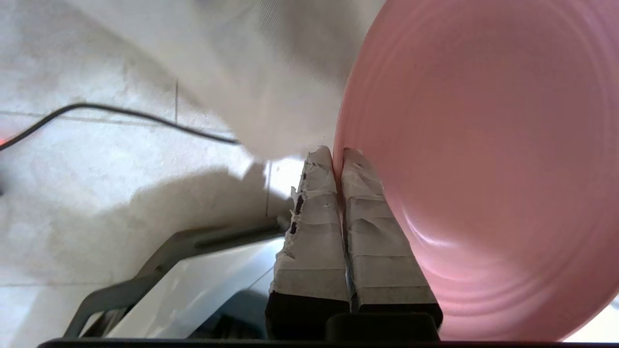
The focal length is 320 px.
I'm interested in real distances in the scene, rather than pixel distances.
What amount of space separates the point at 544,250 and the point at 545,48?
115 mm

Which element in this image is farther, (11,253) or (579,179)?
(11,253)

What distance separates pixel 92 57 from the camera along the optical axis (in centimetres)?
52.8

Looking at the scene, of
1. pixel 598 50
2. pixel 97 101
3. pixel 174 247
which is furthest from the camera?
pixel 97 101

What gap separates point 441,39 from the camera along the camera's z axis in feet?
0.491

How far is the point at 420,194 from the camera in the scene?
0.562ft

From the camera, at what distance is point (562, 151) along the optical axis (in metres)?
0.183

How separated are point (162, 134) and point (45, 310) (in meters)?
0.430

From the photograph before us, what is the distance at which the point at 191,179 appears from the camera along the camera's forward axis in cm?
61.3

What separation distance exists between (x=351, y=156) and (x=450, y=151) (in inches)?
2.79

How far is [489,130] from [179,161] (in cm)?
55.1

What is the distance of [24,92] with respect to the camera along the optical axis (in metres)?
0.521

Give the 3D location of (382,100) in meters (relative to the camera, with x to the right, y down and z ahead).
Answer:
(0.034, -0.037, 0.149)

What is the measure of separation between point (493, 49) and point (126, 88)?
0.580 m

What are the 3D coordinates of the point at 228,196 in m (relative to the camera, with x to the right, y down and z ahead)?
(-0.168, 0.040, 0.639)

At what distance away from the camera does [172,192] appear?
2.007 ft

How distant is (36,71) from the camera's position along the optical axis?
51.7 cm

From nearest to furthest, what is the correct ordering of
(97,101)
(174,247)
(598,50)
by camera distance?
(598,50), (174,247), (97,101)

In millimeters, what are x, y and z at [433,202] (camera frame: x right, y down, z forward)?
(68, 14, 174)

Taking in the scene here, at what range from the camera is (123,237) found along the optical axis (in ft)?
2.017

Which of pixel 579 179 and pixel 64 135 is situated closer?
pixel 579 179

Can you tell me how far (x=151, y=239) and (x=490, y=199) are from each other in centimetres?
62.5

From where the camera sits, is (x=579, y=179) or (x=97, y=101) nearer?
(x=579, y=179)
